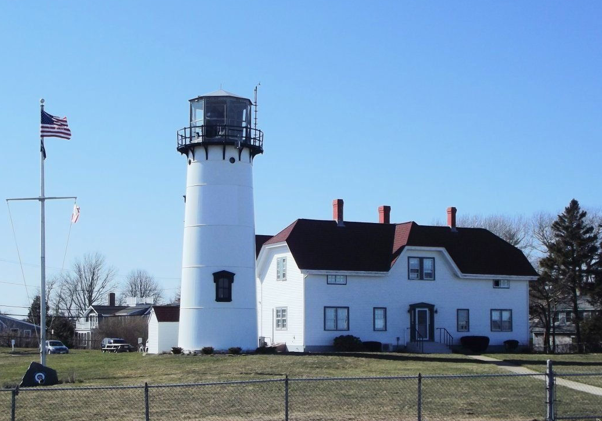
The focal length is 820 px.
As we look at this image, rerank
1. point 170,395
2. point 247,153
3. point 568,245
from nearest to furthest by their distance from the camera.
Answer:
point 170,395
point 247,153
point 568,245

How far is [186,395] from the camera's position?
2120cm

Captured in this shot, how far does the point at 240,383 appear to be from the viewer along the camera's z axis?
16.4 meters

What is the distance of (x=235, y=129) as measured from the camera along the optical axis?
40.1 meters

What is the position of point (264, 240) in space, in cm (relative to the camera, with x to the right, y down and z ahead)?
(-220, 183, 4966)

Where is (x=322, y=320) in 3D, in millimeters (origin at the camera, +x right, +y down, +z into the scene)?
(1066, 5515, 41228)

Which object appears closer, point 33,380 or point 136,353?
point 33,380

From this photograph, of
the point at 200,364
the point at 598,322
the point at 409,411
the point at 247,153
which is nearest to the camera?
the point at 409,411

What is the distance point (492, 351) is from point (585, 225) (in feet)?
93.4

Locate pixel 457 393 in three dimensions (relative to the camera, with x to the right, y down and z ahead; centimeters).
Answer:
(398, 467, 2093)

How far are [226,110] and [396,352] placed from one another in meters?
14.7

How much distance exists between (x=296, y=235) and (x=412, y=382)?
19.1 meters

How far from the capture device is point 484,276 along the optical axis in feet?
149

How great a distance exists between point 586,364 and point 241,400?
18467 millimetres

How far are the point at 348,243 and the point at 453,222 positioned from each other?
320 inches

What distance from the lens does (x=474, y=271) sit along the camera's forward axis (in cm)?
4501

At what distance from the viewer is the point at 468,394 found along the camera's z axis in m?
20.8

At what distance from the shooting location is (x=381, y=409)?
17.4m

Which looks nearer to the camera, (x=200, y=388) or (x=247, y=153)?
(x=200, y=388)

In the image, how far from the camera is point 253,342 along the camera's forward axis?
39796 millimetres

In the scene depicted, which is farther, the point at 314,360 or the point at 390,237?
the point at 390,237

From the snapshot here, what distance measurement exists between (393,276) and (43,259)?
66.3ft

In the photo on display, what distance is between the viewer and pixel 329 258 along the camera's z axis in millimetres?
42183
